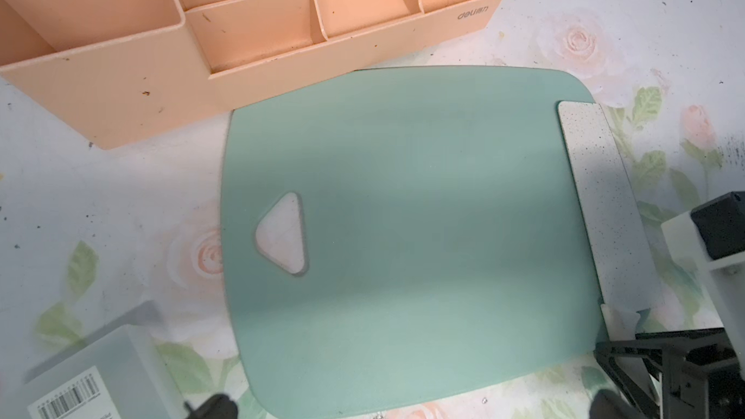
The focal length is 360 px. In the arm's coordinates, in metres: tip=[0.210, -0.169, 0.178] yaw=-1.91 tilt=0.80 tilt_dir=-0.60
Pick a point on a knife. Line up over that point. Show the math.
Knife: at (599, 192)
Where the gripper would land: (353, 332)
Offset right in the picture: about 0.216 m
Offset up in the picture: about 0.107 m
Picture right, in the arm's axes = (cos(yaw), sin(yaw)) = (cos(-1.91), sin(-1.91)) = (-0.333, -0.943)
Picture up, in the arm's axes = (-sin(yaw), cos(yaw)) = (0.943, -0.333)
Move = offset right * picture right + offset up * picture up = 0.216 * (-0.333, -0.943) + 0.107 * (0.943, -0.333) = (0.029, -0.239) m
Target = tip + move = (0.210, -0.169) + (0.029, -0.239) = (0.239, -0.408) m
Distance to move = sqrt(0.029^2 + (-0.239)^2) = 0.241 m
Lined up before the move (within 0.02 m)? 0.241 >= 0.02, so no
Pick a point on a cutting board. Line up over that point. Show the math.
Cutting board: at (409, 237)
Where the gripper would land: (353, 332)
Offset right in the picture: about 0.039 m
Offset up in the picture: about 0.063 m
Picture right, in the arm's axes = (cos(yaw), sin(yaw)) = (cos(-1.91), sin(-1.91)) = (-0.333, -0.943)
Picture up, in the arm's axes = (-sin(yaw), cos(yaw)) = (0.943, -0.333)
Move = offset right * picture right + offset up * picture up = 0.039 * (-0.333, -0.943) + 0.063 * (0.943, -0.333) = (0.046, -0.058) m
Target = tip + move = (0.210, -0.169) + (0.046, -0.058) = (0.256, -0.227) m
Distance to move = sqrt(0.046^2 + (-0.058)^2) = 0.074 m
Lined up before the move (within 0.02 m)? 0.074 >= 0.02, so no
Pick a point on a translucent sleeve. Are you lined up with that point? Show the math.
Translucent sleeve: at (83, 401)
Where the gripper would land: (353, 332)
Offset right in the picture: about -0.145 m
Offset up in the picture: about -0.028 m
Picture right, in the arm's axes = (cos(yaw), sin(yaw)) = (cos(-1.91), sin(-1.91)) = (-0.333, -0.943)
Picture up, in the arm's axes = (-sin(yaw), cos(yaw)) = (0.943, -0.333)
Move = offset right * picture right + offset up * picture up = -0.145 * (-0.333, -0.943) + (-0.028) * (0.943, -0.333) = (0.022, 0.146) m
Target = tip + move = (0.210, -0.169) + (0.022, 0.146) = (0.232, -0.023) m
Distance to move = sqrt(0.022^2 + 0.146^2) = 0.148 m
Lined up (within 0.02 m)? 0.148 >= 0.02, so no
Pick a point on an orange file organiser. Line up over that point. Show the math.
Orange file organiser: at (241, 11)
Where the gripper would land: (353, 332)
Offset right in the picture: about -0.086 m
Offset up in the picture: about 0.186 m
Picture right, in the arm's axes = (cos(yaw), sin(yaw)) = (cos(-1.91), sin(-1.91)) = (-0.333, -0.943)
Picture up, in the arm's axes = (-sin(yaw), cos(yaw)) = (0.943, -0.333)
Move = offset right * picture right + offset up * picture up = -0.086 * (-0.333, -0.943) + 0.186 * (0.943, -0.333) = (0.204, 0.019) m
Target = tip + move = (0.210, -0.169) + (0.204, 0.019) = (0.414, -0.150) m
Distance to move = sqrt(0.204^2 + 0.019^2) = 0.205 m
Lined up before the move (within 0.02 m)? 0.205 >= 0.02, so no
